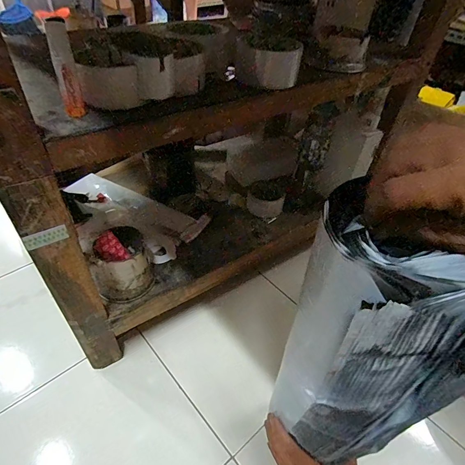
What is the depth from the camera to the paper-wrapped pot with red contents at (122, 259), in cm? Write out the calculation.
Edges: (108, 229), (133, 300)
Real size across the line of sight ≈ 12.5 cm
Apparent size = sqrt((133 - 108)^2 + (300 - 229)^2) = 75 px
Focal length ≈ 330 px
Distance from the camera = focal length * real size / apparent size = 330 * 12.5 / 75 = 55.0 cm
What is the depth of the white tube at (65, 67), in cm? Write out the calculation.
Edges: (52, 17), (77, 118)
Real size across the line of sight ≈ 10.3 cm
Apparent size = sqrt((77 - 52)^2 + (118 - 17)^2) = 104 px
Distance from the camera = focal length * real size / apparent size = 330 * 10.3 / 104 = 32.7 cm
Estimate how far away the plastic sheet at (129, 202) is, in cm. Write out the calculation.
Edges: (70, 184), (183, 232)
Real size across the line of sight ≈ 27.5 cm
Apparent size = sqrt((183 - 70)^2 + (232 - 184)^2) = 123 px
Distance from the camera = focal length * real size / apparent size = 330 * 27.5 / 123 = 73.8 cm
